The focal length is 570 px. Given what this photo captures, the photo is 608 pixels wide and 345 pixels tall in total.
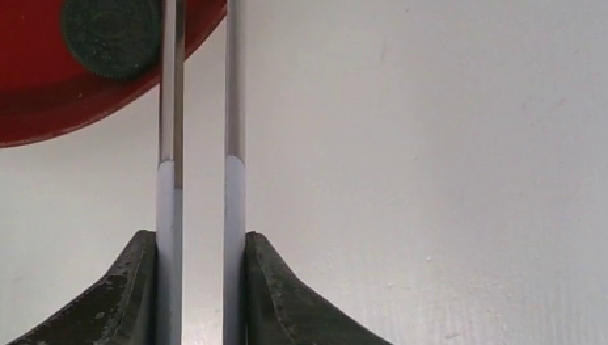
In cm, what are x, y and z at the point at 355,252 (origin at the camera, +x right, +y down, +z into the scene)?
(2.3, 3.7, 26.9)

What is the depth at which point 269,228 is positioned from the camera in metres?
0.266

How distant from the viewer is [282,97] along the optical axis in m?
0.250

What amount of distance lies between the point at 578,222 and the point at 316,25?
140mm

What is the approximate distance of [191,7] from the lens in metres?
0.234

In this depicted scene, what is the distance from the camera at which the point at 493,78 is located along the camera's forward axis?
24.7cm

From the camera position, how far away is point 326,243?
26.7 cm

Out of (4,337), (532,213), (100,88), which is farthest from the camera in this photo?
(4,337)

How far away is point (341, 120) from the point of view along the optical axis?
0.828ft

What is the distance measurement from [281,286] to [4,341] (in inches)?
9.95

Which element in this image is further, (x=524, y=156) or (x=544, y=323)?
(x=544, y=323)

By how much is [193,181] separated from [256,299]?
0.164 meters

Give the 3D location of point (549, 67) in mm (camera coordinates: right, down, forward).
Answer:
(97, -42, 246)

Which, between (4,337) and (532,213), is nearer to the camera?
(532,213)

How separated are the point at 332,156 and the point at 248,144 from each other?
0.124 feet

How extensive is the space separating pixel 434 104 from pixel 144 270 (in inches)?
6.79

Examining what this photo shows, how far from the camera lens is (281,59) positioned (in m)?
0.246

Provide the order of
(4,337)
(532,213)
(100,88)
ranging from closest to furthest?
(100,88) < (532,213) < (4,337)

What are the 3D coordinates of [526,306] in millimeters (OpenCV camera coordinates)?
(98, 61, 274)

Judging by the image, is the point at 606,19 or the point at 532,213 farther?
the point at 532,213

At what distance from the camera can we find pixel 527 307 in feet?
0.899

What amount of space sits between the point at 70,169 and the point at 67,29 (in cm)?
6.9

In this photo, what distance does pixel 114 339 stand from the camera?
7.6 centimetres
